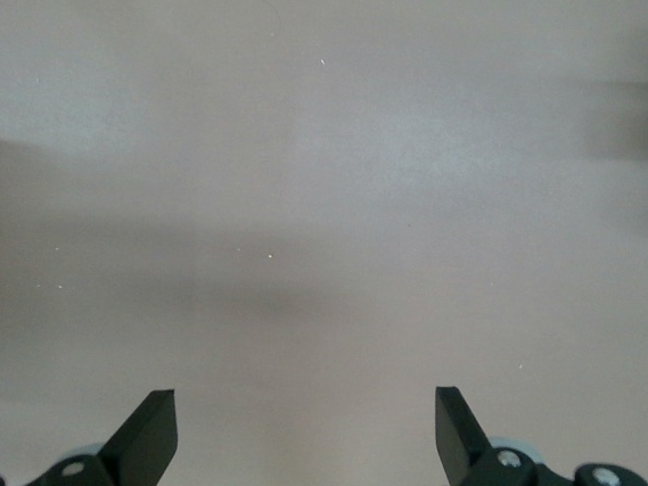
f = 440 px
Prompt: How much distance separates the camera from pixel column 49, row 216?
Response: 638 millimeters

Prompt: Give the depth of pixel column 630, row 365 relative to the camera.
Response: 613 millimeters

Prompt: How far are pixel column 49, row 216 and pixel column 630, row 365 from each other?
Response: 857 millimeters

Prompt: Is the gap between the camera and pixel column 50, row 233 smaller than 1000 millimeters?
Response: yes

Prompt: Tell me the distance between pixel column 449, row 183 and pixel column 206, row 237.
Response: 346 millimeters

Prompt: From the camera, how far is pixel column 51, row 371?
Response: 670 millimeters

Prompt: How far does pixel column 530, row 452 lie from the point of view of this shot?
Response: 637 millimeters

